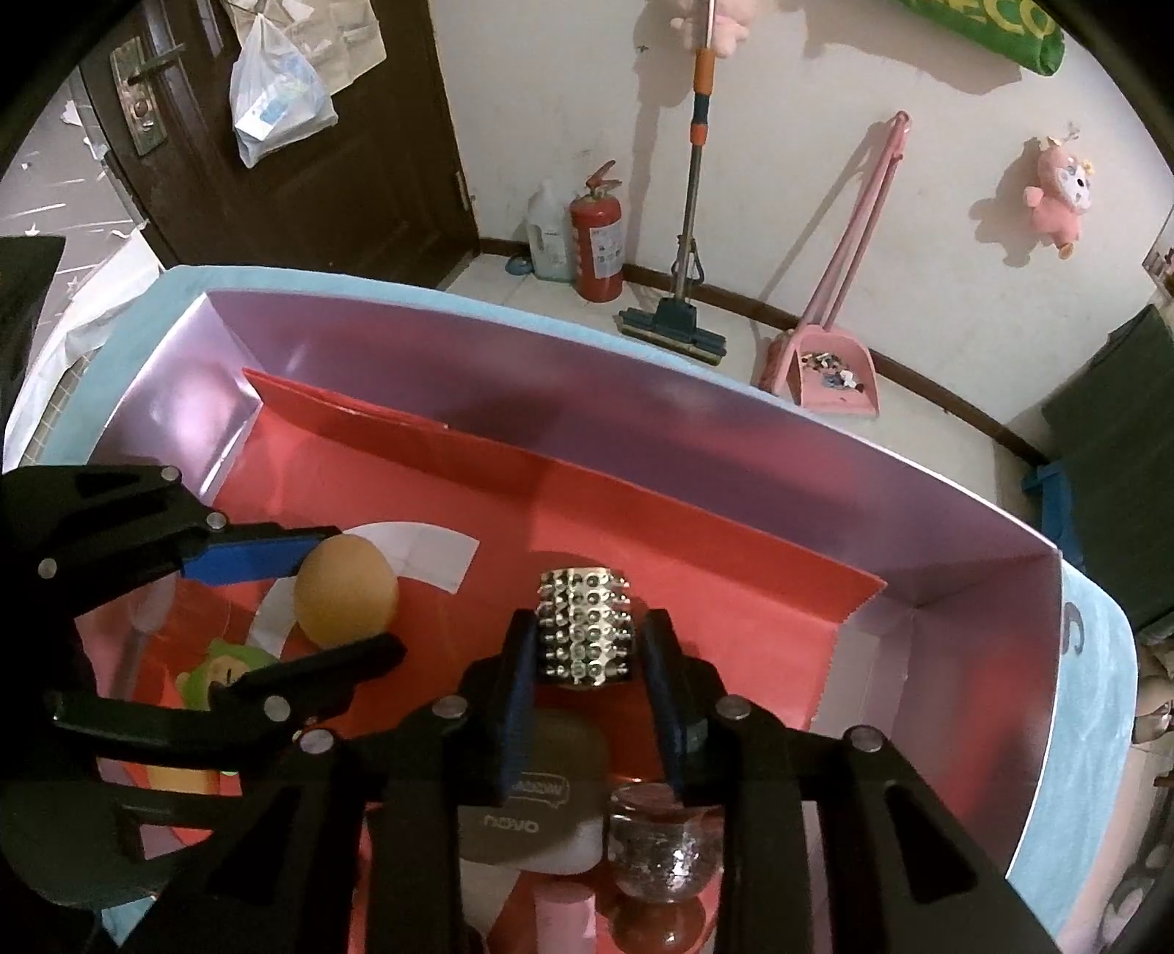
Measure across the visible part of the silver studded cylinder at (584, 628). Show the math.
Real size ≈ 3.1 cm
Endpoints: (583, 567), (586, 688)
Size in pixels = √((586 - 583)² + (688 - 567)²) = 121 px
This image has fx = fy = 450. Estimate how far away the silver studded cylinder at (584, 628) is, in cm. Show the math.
Depth = focal length × real size / size in pixels = 450 × 3.1 / 121 = 11.5 cm
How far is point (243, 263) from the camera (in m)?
0.577
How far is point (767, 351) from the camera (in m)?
1.072
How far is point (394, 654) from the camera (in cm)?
11.9
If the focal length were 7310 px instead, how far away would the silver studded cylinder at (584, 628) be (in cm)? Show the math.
Depth = focal length × real size / size in pixels = 7310 × 3.1 / 121 = 187.3 cm
